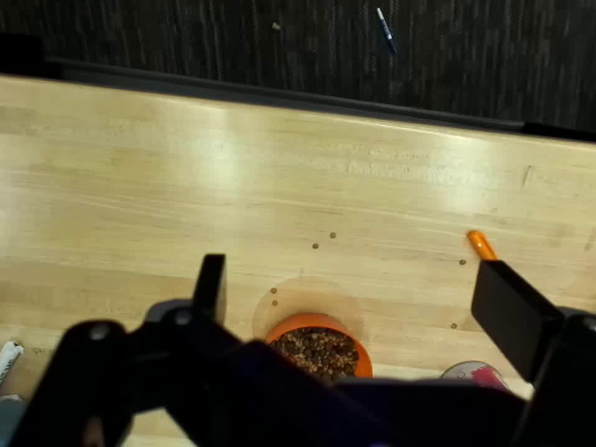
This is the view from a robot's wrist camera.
**distance from the spot at (581, 120) to the spot at (22, 293)? Measure in centimeters.**
155 centimetres

**distance from the spot at (453, 57) to the spot at (251, 154)? Measure in centimeters.**
111 centimetres

**distance from the spot at (323, 76) to the spot at (316, 292)? Measure in centimeters.**
100 centimetres

**From the camera's point of view, which is nearer: the spot at (581, 120) or the spot at (251, 154)?**
the spot at (251, 154)

**Need to know how much deeper the spot at (453, 57) is than the spot at (316, 292). Measure in centimeters.**
86 centimetres

**Relative to the camera, is the spot at (323, 76) nearer than the spot at (21, 121)? Yes or no?**
no

**Range to the spot at (22, 293)? Measure in centimeters.**
49 centimetres

